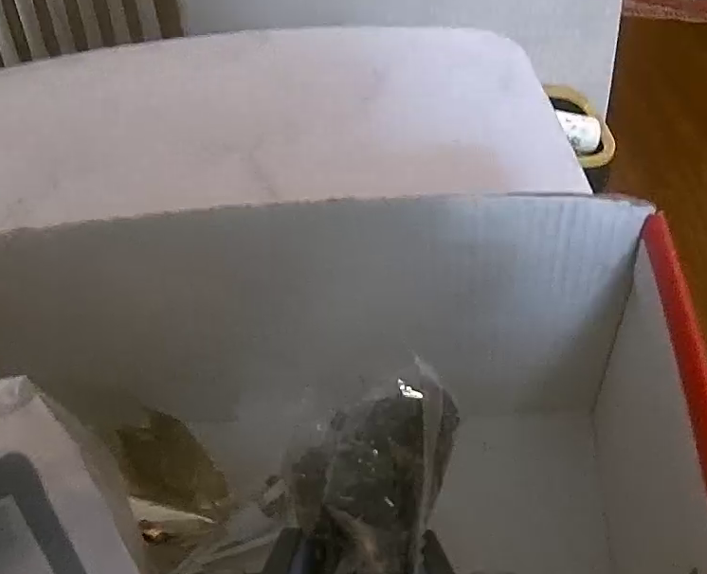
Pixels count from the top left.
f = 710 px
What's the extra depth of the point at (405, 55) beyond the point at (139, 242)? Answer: 248 mm, approximately.
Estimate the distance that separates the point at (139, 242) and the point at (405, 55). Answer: I get 303 mm.
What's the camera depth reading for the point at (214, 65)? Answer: Its depth is about 461 mm.
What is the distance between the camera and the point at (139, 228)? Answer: The point at (139, 228) sits about 203 mm away.
